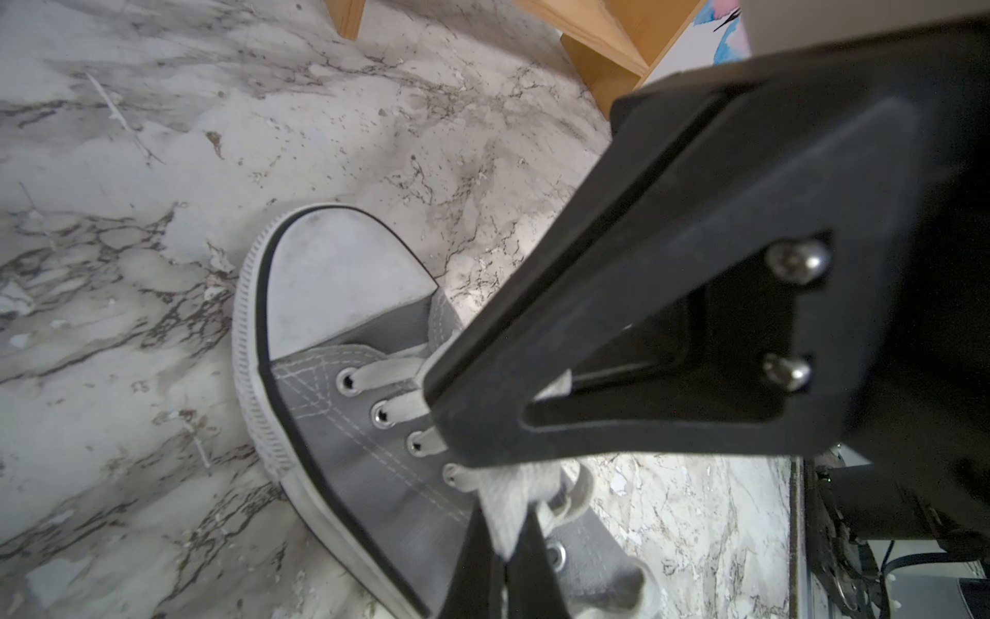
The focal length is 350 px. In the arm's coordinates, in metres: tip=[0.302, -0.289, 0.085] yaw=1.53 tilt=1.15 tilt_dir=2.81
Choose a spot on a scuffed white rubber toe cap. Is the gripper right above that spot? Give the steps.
Scuffed white rubber toe cap: at (337, 279)
Spot straight below the gripper: (408, 531)
Offset right in the picture ≈ -0.055 m
Offset up in the picture ≈ 0.069 m
Picture right, in the arm's axes = (cos(yaw), sin(yaw)) = (cos(1.53), sin(1.53)) = (0.041, 0.999)
Picture up, in the arm's axes = (-sin(yaw), cos(yaw)) = (-0.999, 0.041)
Move = offset right × picture right + offset up × picture up = -0.055 × (0.041, 0.999) + 0.069 × (-0.999, 0.041) = (-0.071, -0.052) m
Target = tip + move = (0.302, -0.289) + (-0.071, -0.052) = (0.231, -0.341) m
Length of the move = √((-0.071)² + (-0.052)²) = 0.088 m
Lined up (within 0.02 m)? 0.088 ≥ 0.02, so no
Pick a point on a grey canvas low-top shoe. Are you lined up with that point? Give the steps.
Grey canvas low-top shoe: at (353, 461)
Spot straight below the gripper: (408, 531)
Offset right in the picture ≈ -0.033 m
Offset up in the picture ≈ 0.016 m
Picture right, in the arm's axes = (cos(yaw), sin(yaw)) = (cos(1.53), sin(1.53)) = (0.041, 0.999)
Picture up, in the arm's axes = (-sin(yaw), cos(yaw)) = (-0.999, 0.041)
Move = offset right × picture right + offset up × picture up = -0.033 × (0.041, 0.999) + 0.016 × (-0.999, 0.041) = (-0.017, -0.032) m
Target = tip + move = (0.302, -0.289) + (-0.017, -0.032) = (0.285, -0.321) m
Length of the move = √((-0.017)² + (-0.032)²) = 0.036 m
Lined up (within 0.02 m)? 0.036 ≥ 0.02, so no
